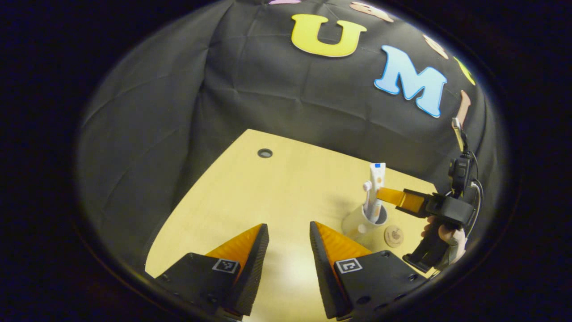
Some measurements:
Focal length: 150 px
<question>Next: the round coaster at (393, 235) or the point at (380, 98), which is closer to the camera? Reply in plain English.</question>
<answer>Out of the round coaster at (393, 235) and the point at (380, 98), closest to the camera is the round coaster at (393, 235).</answer>
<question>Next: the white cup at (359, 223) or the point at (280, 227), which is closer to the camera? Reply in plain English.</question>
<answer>Out of the white cup at (359, 223) and the point at (280, 227), closest to the camera is the white cup at (359, 223).</answer>
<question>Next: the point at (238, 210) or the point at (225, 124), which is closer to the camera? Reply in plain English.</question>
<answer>Out of the point at (238, 210) and the point at (225, 124), closest to the camera is the point at (238, 210).</answer>
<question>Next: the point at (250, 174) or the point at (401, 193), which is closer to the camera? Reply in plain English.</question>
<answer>Out of the point at (250, 174) and the point at (401, 193), closest to the camera is the point at (401, 193).</answer>
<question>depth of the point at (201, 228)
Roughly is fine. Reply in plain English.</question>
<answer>The point at (201, 228) lies at roughly 29 cm from the camera.</answer>
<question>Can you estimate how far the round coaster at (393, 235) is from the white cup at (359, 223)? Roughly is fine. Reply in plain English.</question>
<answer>The distance of the white cup at (359, 223) from the round coaster at (393, 235) is about 20 cm.</answer>
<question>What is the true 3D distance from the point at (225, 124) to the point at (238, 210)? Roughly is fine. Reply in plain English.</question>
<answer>distance from the point at (225, 124) to the point at (238, 210) is roughly 66 cm</answer>
